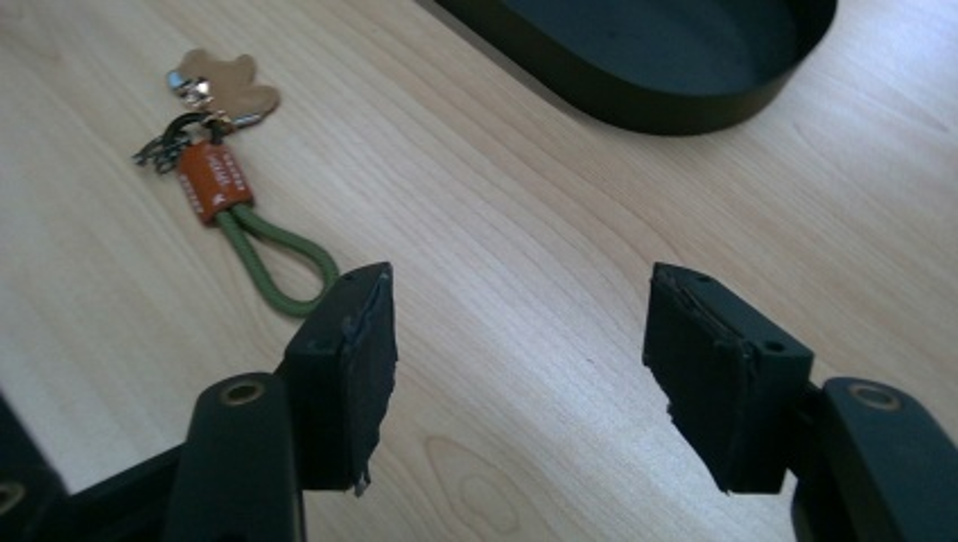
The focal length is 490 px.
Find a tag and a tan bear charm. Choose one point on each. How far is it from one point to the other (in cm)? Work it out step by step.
Tag: pixel (211, 175), depth ≈ 21.2 cm
Tan bear charm: pixel (211, 84), depth ≈ 24.1 cm
Difference in the image plane ≈ 5.3 cm
Depth difference = 24.1 − 21.2 = 2.9 cm
Straight-line distance = √(difference in the image plane² + depth difference²) = √(5.3² + 2.9²) = 6.0 cm
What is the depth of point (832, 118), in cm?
24.3
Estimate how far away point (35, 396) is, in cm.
19.0
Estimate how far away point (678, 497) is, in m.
0.180
